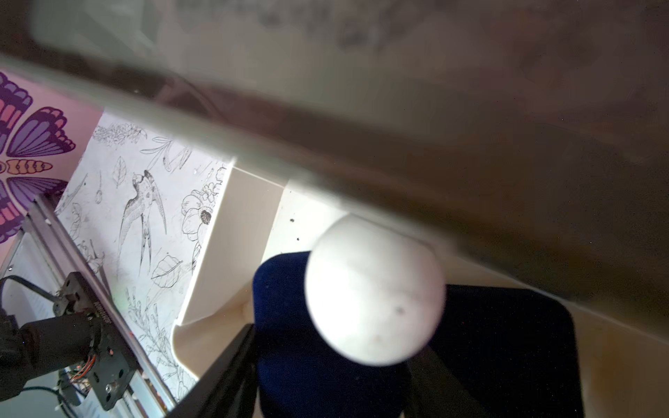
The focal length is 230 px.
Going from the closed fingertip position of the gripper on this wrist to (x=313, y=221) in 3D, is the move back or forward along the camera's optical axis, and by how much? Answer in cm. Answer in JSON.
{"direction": "forward", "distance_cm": 7.1}

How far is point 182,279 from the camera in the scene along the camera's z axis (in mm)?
309

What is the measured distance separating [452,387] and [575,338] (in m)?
0.07

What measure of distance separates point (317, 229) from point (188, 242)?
0.770 feet

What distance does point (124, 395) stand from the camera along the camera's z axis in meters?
0.31

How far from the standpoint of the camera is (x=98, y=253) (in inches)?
14.95

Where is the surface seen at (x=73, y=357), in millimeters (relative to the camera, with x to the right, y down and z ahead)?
(-334, 187, 308)

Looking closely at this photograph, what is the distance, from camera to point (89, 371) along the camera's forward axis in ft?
1.05

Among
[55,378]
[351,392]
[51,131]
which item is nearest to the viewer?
[351,392]

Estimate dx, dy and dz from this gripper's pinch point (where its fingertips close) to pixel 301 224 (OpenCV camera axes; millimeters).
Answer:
(-20, -38, 73)

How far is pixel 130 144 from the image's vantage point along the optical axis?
0.39 meters

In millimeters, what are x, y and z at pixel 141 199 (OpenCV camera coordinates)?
(-286, -7, 359)

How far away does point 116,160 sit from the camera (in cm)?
39.7

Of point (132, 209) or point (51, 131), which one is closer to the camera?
point (132, 209)

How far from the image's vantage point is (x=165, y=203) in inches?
13.37

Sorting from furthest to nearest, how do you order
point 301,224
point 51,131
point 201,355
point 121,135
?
point 51,131 > point 121,135 > point 301,224 > point 201,355

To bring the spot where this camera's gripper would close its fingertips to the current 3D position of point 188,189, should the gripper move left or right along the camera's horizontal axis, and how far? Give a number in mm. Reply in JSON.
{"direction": "left", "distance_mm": 195}

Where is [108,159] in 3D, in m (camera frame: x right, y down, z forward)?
(-0.378, -0.073, 0.404)

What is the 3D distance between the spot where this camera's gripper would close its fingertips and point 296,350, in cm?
1.5

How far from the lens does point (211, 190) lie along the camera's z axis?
1.022 ft

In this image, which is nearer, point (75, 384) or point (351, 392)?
point (351, 392)

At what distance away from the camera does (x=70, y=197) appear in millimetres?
431

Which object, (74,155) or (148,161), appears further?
(74,155)

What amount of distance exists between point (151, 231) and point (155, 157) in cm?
10.7

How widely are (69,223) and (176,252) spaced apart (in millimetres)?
279

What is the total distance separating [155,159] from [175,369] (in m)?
0.28

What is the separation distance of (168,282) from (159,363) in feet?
0.31
